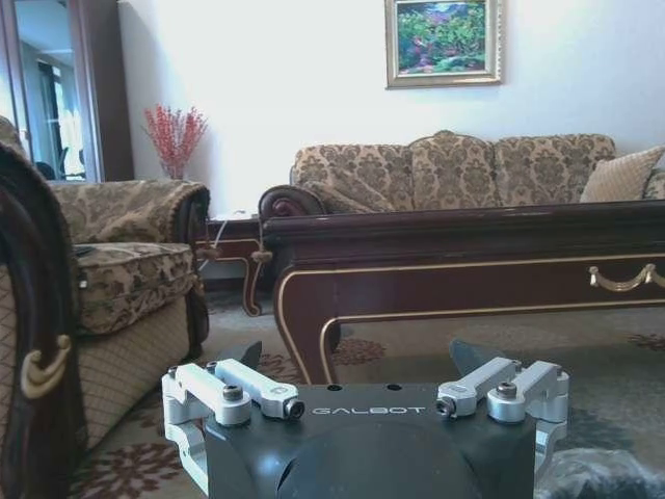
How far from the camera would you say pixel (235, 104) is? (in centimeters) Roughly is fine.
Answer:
about 280 centimeters
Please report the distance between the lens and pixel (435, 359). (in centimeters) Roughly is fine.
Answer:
about 140 centimeters
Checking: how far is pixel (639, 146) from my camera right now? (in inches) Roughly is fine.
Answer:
about 110 inches
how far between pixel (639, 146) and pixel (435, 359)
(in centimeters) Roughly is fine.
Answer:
about 250 centimeters
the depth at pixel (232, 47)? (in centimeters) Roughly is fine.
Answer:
about 276 centimeters
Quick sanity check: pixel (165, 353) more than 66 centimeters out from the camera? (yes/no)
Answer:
yes
